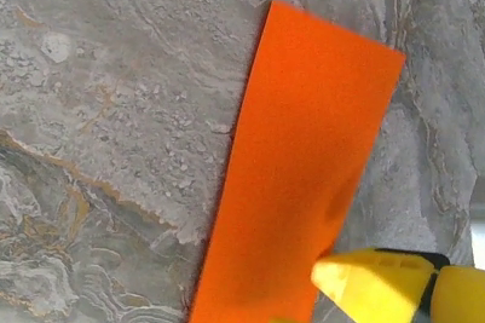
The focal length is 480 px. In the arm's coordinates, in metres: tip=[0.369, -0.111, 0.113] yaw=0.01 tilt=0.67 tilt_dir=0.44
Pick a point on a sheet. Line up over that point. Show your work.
Sheet: pixel (301, 154)
Spot straight below the gripper: (35, 175)
Error right in the picture ≈ 0.139 m
Error up in the picture ≈ -0.013 m (measured parallel to the ground, though from here the point appears above the landing spot)
Picture right, in the arm's axes = (cos(yaw), sin(yaw)) = (cos(0.01), sin(0.01)) = (1.000, 0.010)
Picture up, in the arm's axes = (-sin(yaw), cos(yaw)) = (-0.010, 1.000)
Move = error right × picture right + error up × picture up = 0.139 × (1.000, 0.010) + (-0.013) × (-0.010, 1.000) = (0.139, -0.012) m
New position = tip + move = (0.369, -0.111) + (0.139, -0.012) = (0.508, -0.123) m
Length of the move = √(0.139² + (-0.012)²) = 0.140 m
Lined up to begin with (within 0.02 m)? 0.140 ≥ 0.02, so no
